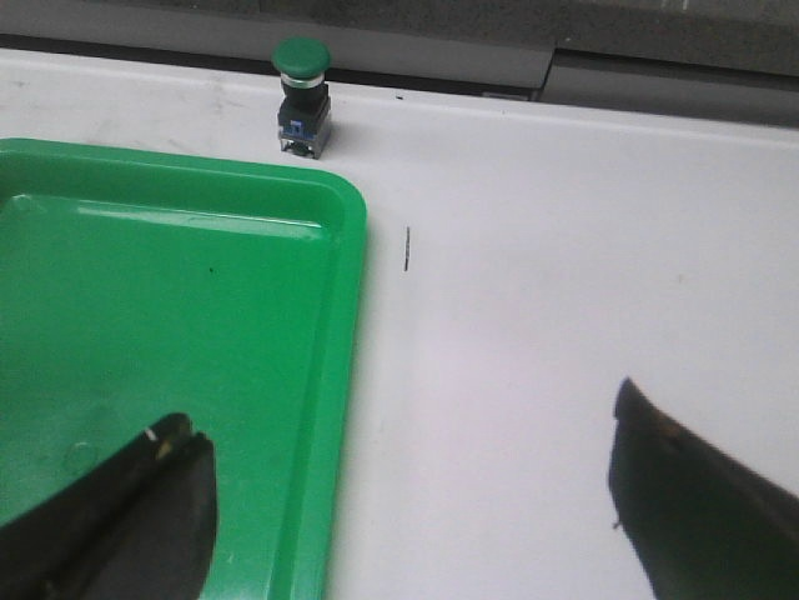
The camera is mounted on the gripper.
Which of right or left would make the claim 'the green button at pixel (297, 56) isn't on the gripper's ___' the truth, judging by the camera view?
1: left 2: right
2: right

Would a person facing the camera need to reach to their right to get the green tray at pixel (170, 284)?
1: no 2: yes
2: yes

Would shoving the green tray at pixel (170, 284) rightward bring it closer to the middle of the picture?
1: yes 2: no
1: yes

